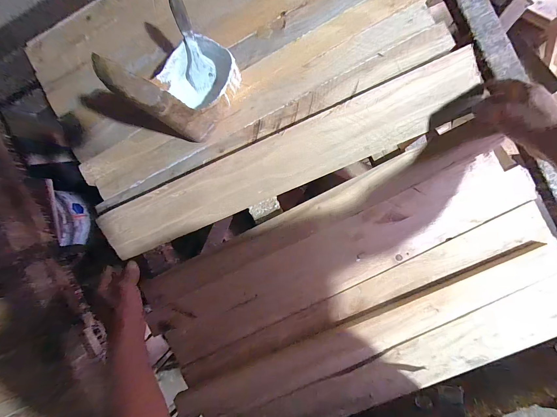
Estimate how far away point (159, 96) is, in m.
0.306
